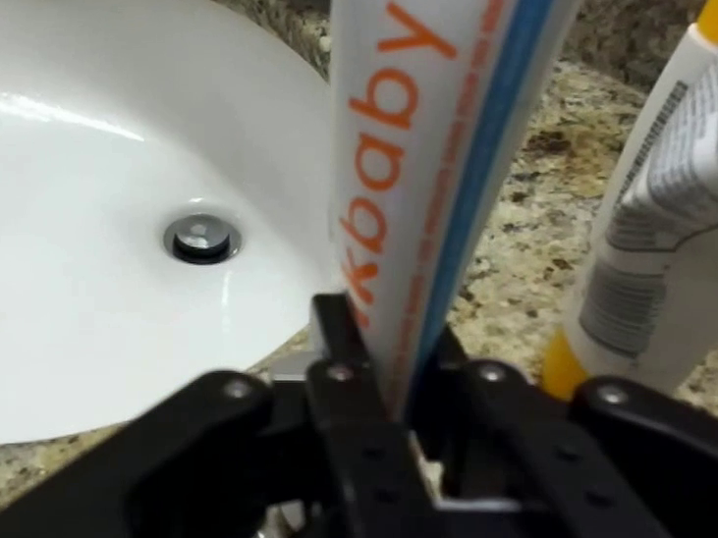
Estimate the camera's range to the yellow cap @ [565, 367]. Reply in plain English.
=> Its depth is about 22.2 centimetres.
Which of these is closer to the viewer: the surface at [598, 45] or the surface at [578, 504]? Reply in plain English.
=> That would be the surface at [578, 504].
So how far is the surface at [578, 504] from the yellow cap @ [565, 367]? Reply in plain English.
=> 13.5 centimetres or so.
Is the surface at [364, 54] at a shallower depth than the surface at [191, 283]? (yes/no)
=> yes
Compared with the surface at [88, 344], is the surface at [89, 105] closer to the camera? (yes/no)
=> no
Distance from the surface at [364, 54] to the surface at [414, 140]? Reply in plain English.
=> Around 1.6 centimetres, point to point.
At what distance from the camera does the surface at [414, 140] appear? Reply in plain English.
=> Roughly 11.7 centimetres.
